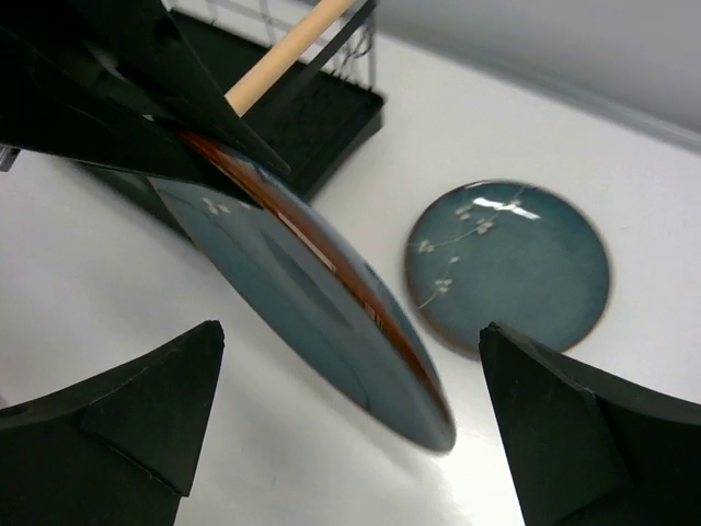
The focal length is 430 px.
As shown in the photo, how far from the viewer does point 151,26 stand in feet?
0.38

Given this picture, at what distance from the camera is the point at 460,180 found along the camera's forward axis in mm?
535

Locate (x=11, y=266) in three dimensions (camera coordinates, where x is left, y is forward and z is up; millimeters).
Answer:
(450, 552, 2)

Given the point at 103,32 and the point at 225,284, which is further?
the point at 225,284

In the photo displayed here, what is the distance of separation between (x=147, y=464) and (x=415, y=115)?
57.0 cm

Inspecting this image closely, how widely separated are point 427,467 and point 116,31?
1.314 ft

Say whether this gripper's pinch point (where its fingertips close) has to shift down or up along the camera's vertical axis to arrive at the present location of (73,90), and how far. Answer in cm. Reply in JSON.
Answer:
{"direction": "up", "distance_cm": 6.5}

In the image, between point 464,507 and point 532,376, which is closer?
point 532,376

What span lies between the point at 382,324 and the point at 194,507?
37.8 centimetres

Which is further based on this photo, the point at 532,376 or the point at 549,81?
the point at 549,81

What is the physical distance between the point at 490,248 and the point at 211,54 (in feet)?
1.68

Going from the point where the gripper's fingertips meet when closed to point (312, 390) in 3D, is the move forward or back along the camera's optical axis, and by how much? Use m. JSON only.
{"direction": "forward", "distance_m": 0.292}

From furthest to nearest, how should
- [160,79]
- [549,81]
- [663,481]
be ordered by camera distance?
[549,81] → [160,79] → [663,481]

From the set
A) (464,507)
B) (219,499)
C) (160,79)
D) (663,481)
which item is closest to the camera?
(663,481)

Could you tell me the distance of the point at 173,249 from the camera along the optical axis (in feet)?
1.76

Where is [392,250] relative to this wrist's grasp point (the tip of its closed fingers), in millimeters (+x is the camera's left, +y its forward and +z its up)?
(-42, 352, 42)

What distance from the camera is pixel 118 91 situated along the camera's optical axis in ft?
0.45

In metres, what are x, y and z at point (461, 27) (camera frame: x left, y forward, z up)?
(-0.158, 0.655, 0.369)

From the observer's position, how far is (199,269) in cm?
51.9

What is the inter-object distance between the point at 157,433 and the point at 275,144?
508mm

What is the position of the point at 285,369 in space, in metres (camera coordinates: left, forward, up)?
(0.077, 0.454, -0.107)

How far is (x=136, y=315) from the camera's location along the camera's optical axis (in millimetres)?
501

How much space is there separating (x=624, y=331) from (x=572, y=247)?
0.10 metres

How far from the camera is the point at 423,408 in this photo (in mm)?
156

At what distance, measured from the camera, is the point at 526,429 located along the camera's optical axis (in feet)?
0.36

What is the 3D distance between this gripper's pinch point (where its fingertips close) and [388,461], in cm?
30.3

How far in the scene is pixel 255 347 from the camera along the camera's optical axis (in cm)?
46.8
